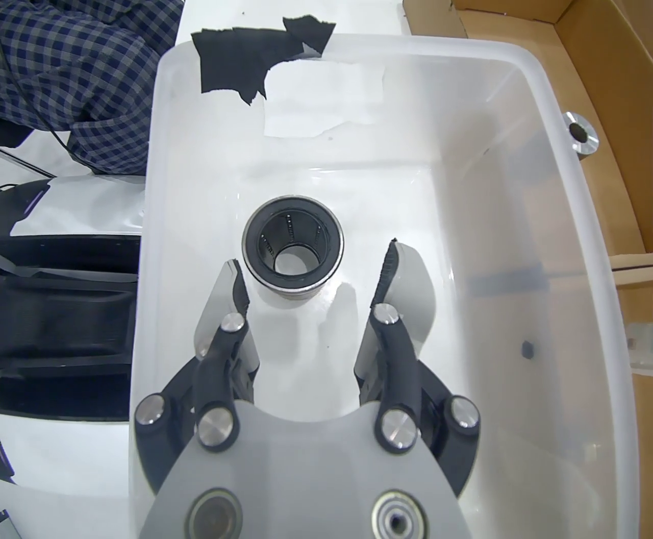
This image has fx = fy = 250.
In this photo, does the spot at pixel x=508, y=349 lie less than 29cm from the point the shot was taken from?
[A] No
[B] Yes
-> [B] Yes
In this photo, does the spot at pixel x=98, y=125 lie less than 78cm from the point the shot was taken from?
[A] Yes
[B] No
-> [A] Yes
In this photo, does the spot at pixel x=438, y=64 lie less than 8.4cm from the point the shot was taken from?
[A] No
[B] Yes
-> [A] No
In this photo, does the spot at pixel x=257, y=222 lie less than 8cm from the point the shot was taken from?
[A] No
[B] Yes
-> [A] No
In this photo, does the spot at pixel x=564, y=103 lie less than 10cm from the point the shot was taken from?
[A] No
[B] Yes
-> [A] No
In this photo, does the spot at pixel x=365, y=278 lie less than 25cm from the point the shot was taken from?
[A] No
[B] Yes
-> [B] Yes
